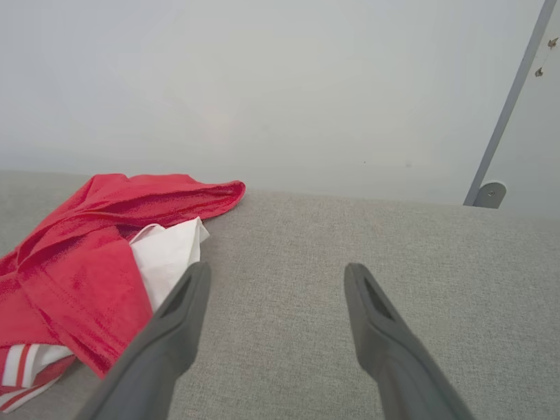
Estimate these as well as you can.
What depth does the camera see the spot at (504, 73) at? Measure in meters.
about 0.418 meters
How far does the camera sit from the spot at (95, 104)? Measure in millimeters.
about 552 millimeters
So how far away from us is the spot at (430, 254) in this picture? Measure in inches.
about 12.6 inches
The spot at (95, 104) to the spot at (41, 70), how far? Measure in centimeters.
about 9.2 centimeters
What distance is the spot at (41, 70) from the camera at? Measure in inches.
about 20.7 inches
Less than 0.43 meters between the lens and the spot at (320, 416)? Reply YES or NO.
YES
